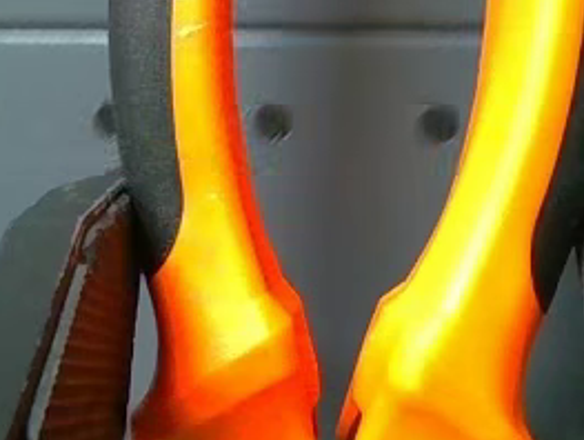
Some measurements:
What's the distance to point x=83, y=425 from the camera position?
Roughly 7.2 cm from the viewpoint.

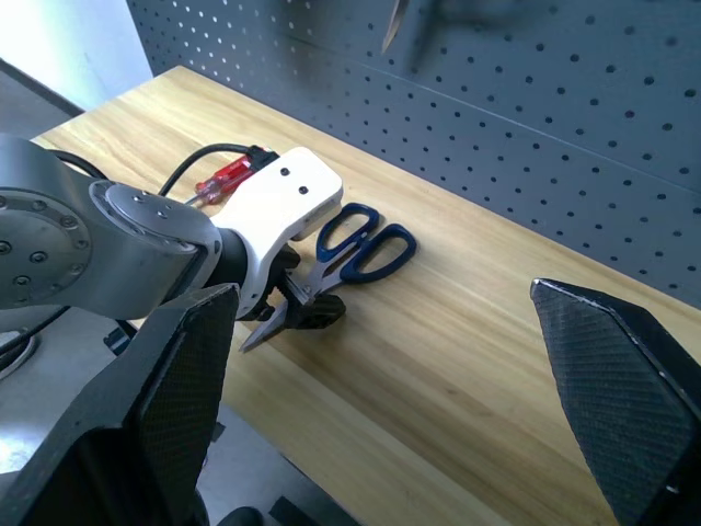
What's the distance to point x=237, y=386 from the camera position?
Roughly 32.1 cm from the viewpoint.

